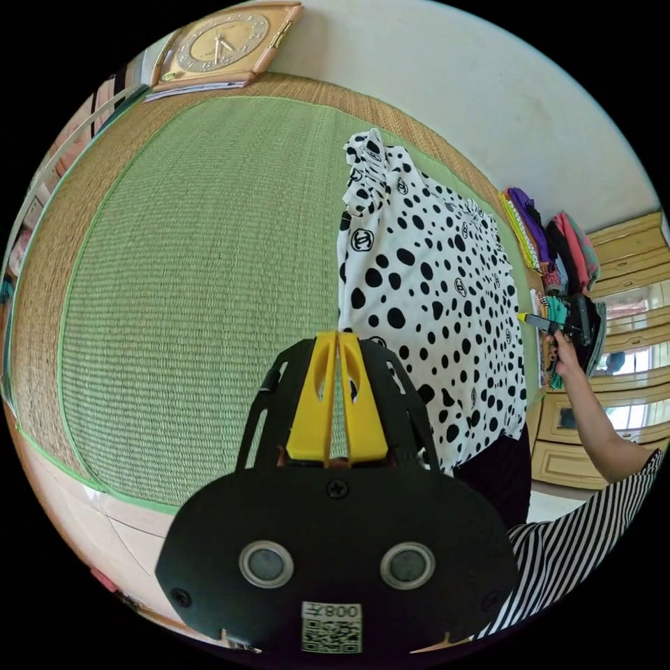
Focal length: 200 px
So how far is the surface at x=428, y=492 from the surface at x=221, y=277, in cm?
22.4 centimetres
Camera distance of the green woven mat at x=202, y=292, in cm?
16.6 centimetres
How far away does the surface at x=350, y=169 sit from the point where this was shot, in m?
0.237 metres
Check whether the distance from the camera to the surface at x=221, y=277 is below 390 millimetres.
yes
